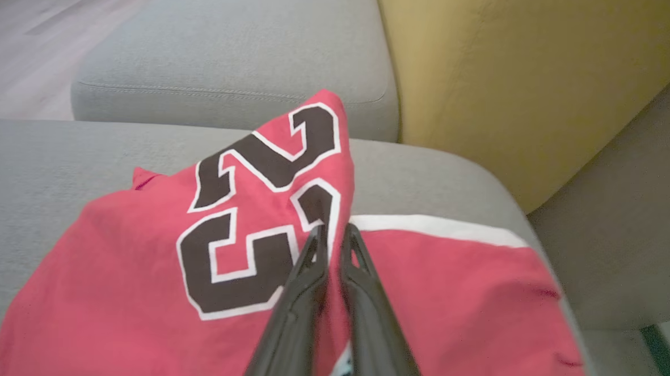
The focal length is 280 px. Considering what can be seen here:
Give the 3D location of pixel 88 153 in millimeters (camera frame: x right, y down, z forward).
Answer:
(-248, -35, 274)

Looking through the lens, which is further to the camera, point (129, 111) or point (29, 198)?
point (129, 111)

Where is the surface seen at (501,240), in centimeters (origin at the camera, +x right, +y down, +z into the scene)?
(12.0, 3.8, 19.9)

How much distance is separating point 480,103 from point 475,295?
0.292 m

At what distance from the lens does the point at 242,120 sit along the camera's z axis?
438mm

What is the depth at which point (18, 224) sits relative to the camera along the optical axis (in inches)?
7.96

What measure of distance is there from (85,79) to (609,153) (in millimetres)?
829

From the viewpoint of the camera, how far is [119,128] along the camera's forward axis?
0.315 meters

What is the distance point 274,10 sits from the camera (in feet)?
1.947

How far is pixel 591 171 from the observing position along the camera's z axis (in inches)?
17.81

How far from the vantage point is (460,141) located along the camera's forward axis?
1.366 ft

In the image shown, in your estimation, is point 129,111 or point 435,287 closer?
point 435,287

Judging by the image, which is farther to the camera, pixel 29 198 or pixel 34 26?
pixel 34 26

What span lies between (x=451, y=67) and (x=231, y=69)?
1.063 ft

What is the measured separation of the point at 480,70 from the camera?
1.152 feet

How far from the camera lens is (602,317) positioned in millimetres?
464

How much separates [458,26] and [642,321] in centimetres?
60.3
